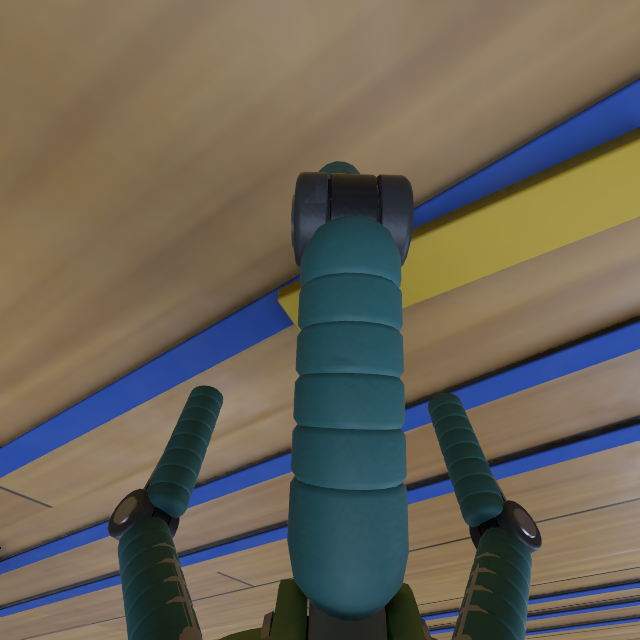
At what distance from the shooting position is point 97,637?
0.806 metres

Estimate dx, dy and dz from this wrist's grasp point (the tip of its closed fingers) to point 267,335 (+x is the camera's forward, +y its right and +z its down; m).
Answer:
(0.097, -0.038, 0.001)

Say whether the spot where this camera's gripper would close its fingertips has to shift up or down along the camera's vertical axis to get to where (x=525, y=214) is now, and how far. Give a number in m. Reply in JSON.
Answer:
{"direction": "up", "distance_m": 0.061}

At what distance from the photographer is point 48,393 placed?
0.271 m

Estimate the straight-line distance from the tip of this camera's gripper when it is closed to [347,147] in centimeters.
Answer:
9.8

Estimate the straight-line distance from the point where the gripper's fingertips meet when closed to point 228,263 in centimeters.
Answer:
10.1

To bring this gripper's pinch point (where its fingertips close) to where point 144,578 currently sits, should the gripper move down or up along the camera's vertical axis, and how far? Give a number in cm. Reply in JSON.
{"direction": "down", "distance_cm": 5.4}

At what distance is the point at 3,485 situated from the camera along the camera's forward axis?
0.361 meters

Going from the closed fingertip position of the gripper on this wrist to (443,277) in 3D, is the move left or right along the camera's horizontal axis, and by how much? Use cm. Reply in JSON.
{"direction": "right", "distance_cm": 6.4}

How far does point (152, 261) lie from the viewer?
0.201 meters

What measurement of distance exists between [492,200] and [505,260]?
0.034m

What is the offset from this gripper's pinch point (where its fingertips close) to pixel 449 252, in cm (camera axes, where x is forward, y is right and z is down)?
(4.9, 6.4, -4.5)

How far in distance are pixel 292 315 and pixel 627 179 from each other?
0.573ft

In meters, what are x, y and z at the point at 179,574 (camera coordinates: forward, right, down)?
(0.088, -0.036, 0.065)

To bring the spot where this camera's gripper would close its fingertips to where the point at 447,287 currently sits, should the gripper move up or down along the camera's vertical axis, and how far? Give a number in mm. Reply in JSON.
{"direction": "up", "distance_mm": 28}

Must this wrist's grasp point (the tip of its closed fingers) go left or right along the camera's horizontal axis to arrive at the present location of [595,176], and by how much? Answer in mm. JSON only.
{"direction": "right", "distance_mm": 122}

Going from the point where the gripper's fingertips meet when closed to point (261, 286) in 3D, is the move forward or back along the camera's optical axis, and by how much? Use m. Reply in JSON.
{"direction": "forward", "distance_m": 0.081}

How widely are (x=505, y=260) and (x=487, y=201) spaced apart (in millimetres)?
34

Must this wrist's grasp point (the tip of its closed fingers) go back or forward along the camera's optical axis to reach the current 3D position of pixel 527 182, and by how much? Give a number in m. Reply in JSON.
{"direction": "forward", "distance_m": 0.033}

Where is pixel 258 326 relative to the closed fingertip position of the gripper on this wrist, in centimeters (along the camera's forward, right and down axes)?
(9.2, -4.3, -0.5)
